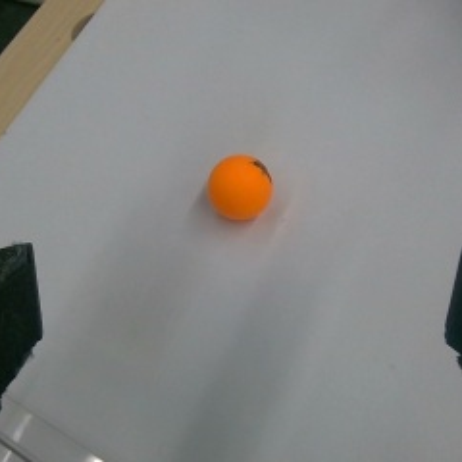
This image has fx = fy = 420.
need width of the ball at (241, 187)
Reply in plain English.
Edge to edge, the ball at (241, 187) spans 40 millimeters.
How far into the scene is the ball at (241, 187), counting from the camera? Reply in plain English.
The ball at (241, 187) is at a depth of 249 millimeters.
